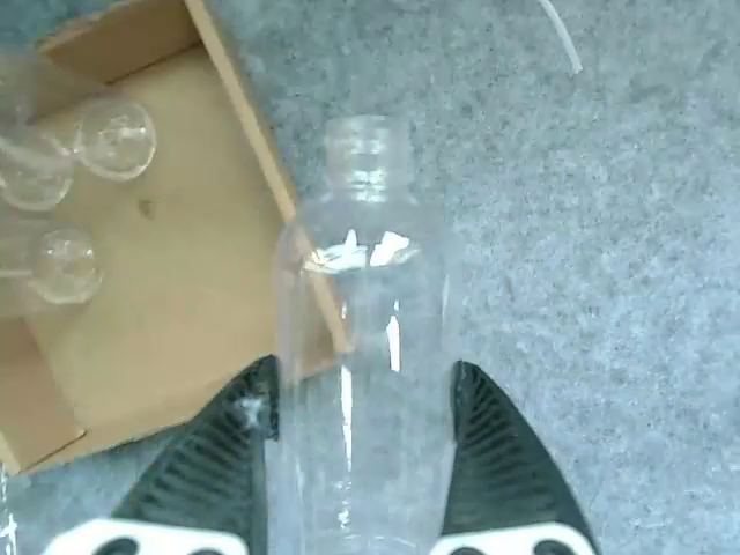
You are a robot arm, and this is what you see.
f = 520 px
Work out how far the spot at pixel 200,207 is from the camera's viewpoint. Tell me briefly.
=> The distance between the lens and the spot at pixel 200,207 is 24.4 centimetres.
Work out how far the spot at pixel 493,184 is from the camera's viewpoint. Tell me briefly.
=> The distance between the lens and the spot at pixel 493,184 is 23.9 centimetres.
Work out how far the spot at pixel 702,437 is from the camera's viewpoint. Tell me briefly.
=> The distance between the lens and the spot at pixel 702,437 is 24.7 centimetres.
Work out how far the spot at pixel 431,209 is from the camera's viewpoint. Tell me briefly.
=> The distance between the lens and the spot at pixel 431,209 is 24.1 centimetres.
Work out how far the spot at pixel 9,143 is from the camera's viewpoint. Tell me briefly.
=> The distance between the lens and the spot at pixel 9,143 is 23.9 centimetres.
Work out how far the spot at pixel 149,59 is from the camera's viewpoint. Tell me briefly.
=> The distance between the lens and the spot at pixel 149,59 is 22.7 centimetres.
